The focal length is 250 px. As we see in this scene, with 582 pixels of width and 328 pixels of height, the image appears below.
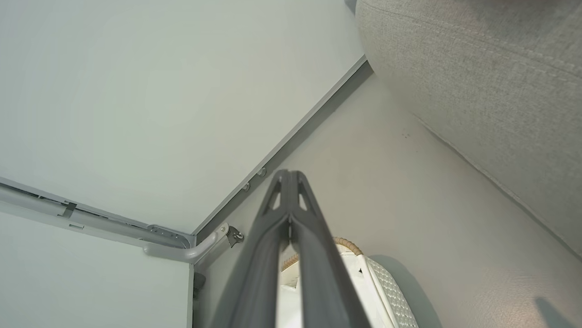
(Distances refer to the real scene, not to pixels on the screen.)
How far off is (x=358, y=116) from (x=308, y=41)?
0.247m

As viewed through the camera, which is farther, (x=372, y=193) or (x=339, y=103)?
(x=339, y=103)

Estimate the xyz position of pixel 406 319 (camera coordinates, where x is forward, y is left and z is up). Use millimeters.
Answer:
(356, -159, -215)

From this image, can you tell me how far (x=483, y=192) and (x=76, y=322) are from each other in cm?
89.3

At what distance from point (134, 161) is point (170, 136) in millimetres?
139

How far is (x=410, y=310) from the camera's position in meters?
0.397

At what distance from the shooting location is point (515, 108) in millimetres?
183

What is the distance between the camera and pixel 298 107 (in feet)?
2.455

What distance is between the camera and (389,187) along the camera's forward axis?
56.2cm

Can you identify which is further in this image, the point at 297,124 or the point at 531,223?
the point at 297,124

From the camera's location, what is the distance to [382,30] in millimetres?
313

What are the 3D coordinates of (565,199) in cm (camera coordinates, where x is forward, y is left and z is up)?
(19.2, -21.1, -2.7)

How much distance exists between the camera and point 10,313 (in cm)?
48.0

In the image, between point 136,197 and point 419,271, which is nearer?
point 419,271

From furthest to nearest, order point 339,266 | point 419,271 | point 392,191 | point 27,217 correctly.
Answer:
point 27,217, point 392,191, point 419,271, point 339,266

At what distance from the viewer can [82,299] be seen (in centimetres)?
59.1

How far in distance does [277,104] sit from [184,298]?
2.186 feet

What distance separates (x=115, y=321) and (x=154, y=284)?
140mm

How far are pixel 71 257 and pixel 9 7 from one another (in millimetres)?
588

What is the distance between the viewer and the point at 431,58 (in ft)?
0.813

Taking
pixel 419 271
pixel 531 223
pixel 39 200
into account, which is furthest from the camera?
pixel 39 200

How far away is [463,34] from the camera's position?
0.207 metres

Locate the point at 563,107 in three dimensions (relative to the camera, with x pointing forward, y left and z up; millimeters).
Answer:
(152, -168, 35)
